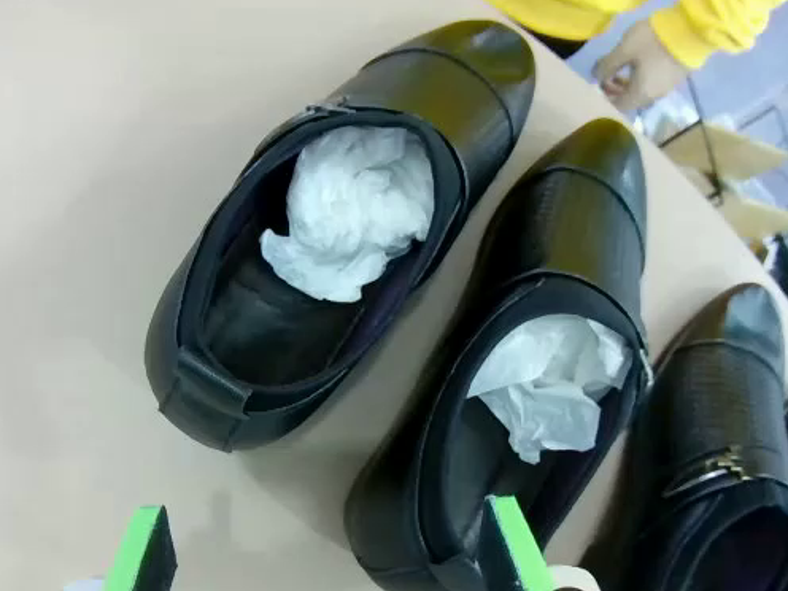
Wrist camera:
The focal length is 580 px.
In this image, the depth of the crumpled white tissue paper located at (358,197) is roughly 0.200 meters.
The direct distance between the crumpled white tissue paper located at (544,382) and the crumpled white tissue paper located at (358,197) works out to 0.097 meters.
